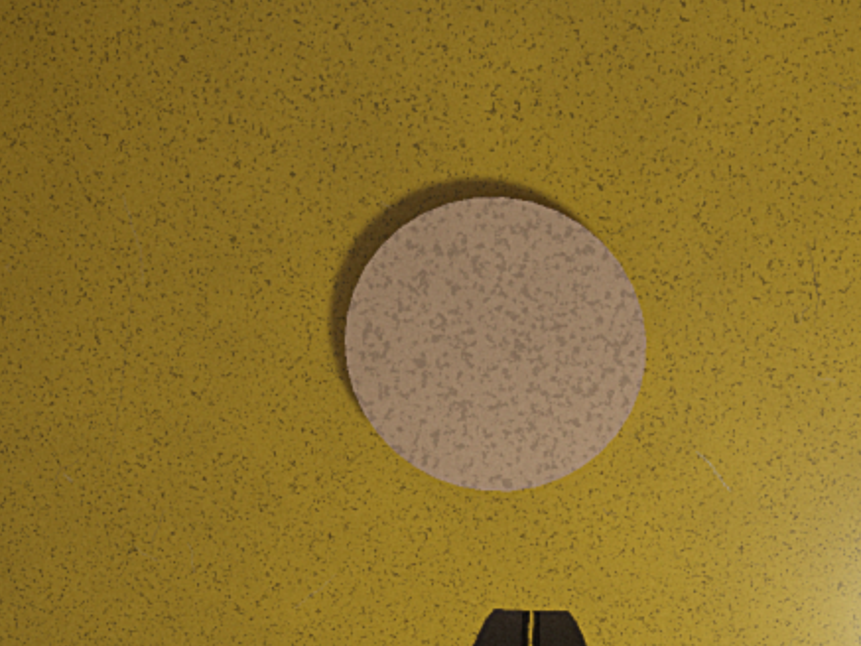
Q1. What left-right shift would put the TCP in line with the surface at (x=814, y=270)?
A1. 9.3 centimeters right

Q2. In the hand cam, gripper up or down to aim squarely at the coaster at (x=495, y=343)?
A2. up

Q3. Do you know how far the fingertips are from the surface at (x=631, y=461)?
A3. 11.7 centimeters

Q4. In the left-right direction, how far is the coaster from the fingers?
A4. 1.4 centimeters left

